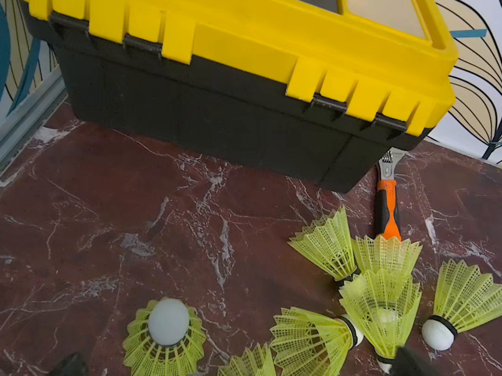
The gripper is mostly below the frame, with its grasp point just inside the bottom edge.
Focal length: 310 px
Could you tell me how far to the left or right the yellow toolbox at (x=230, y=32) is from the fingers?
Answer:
0.3 in left
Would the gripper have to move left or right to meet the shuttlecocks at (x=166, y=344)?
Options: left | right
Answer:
left
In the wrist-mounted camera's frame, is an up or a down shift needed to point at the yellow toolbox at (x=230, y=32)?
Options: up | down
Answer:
up
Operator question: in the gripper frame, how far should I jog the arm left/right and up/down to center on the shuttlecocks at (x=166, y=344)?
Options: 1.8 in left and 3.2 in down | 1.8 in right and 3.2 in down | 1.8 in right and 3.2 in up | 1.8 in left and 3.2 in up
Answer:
1.8 in left and 3.2 in down
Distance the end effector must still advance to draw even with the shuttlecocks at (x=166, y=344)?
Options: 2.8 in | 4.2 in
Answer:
2.8 in
